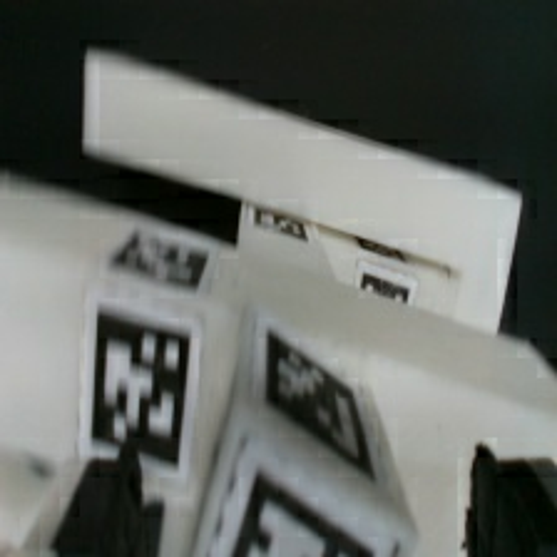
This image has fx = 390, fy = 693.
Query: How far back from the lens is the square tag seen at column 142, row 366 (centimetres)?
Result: The camera is 8.7 cm from the square tag seen at column 142, row 366.
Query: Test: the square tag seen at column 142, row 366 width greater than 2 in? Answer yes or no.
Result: no
